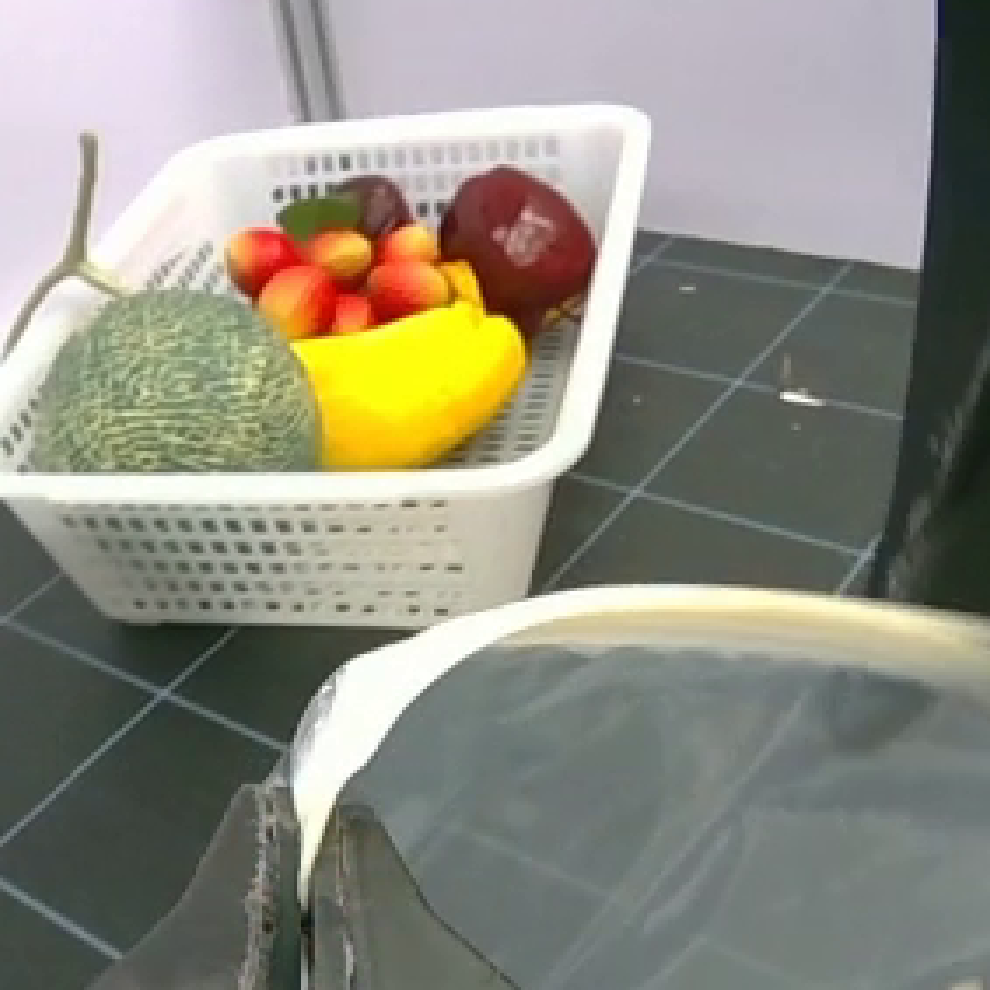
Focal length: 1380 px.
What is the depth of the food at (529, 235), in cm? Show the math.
Actual size ≈ 6.2 cm
Opposite edges: (481, 284), (565, 200)
Size in pixels = √((565 - 481)² + (284 - 200)²) = 119 px
Depth = focal length × actual size / size in pixels = 1380 × 6.2 / 119 = 71.9 cm
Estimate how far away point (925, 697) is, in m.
0.20
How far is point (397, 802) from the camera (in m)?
0.17
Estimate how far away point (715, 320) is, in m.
0.73
